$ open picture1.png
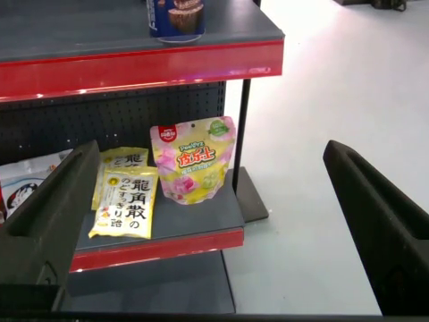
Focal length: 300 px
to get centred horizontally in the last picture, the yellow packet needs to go right.
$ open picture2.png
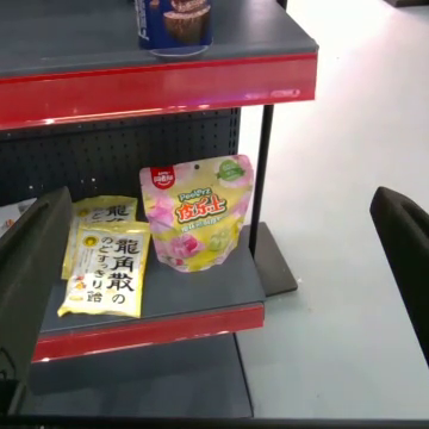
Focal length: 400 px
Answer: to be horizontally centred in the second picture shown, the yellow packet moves right.
